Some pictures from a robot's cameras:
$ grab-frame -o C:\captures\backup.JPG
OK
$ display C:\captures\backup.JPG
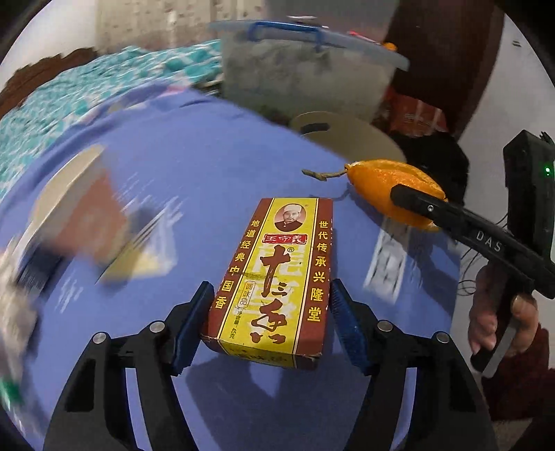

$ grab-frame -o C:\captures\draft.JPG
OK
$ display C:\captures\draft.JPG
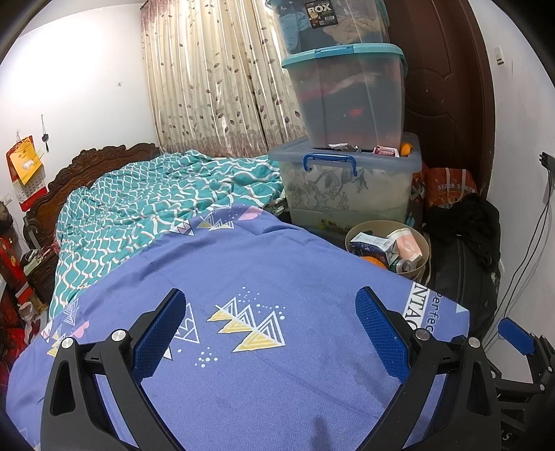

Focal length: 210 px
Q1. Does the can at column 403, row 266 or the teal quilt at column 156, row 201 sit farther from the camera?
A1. the teal quilt

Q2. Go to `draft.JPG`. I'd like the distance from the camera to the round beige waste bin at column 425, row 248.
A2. 0.418 m

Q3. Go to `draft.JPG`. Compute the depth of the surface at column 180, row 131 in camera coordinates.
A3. 1.791 m

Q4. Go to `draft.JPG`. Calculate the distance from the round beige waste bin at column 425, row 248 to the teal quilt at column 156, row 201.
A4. 1.213 m

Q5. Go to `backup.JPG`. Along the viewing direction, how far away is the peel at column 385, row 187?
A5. 0.168 m

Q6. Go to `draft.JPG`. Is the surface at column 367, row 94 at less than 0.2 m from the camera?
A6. no

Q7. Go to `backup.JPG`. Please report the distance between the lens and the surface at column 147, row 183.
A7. 0.207 m

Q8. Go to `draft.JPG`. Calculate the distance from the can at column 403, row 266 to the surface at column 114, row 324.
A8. 0.646 m

